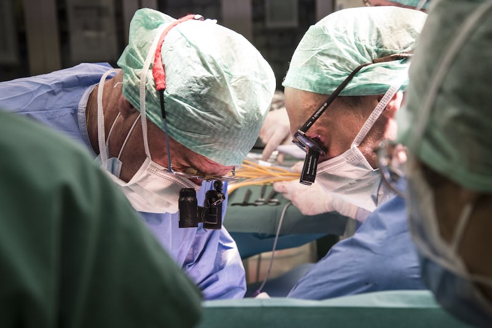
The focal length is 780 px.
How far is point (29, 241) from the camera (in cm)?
61.5
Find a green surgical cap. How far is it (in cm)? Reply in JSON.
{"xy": [201, 85], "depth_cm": 106.8}
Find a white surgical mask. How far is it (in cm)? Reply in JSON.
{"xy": [149, 174], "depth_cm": 114.0}
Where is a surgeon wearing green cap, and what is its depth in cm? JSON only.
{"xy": [345, 141], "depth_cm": 112.0}
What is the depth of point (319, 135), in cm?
113.5
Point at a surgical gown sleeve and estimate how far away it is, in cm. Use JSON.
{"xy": [366, 260], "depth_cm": 98.9}
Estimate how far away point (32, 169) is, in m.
0.62
